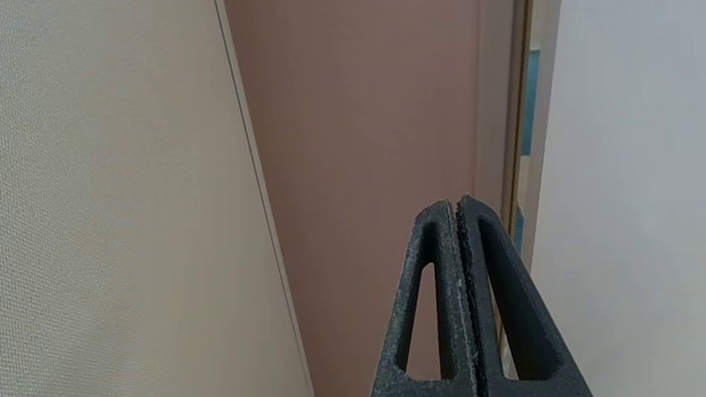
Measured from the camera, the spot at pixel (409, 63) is 24.2 inches away.
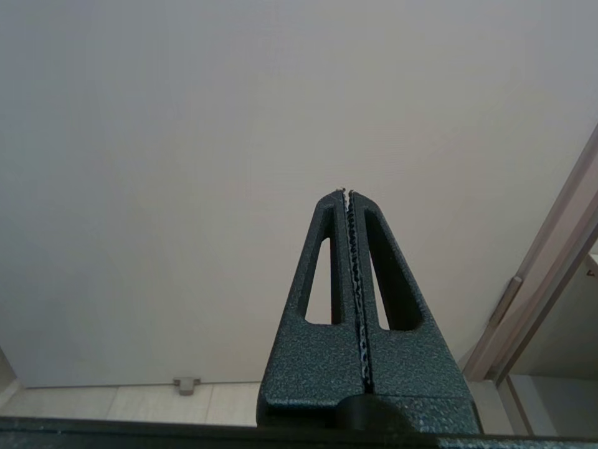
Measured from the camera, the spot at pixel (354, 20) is 17.5 inches away.
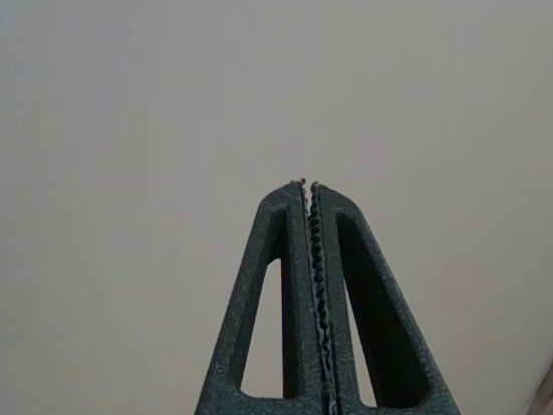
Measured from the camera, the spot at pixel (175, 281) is 24.9 inches away.
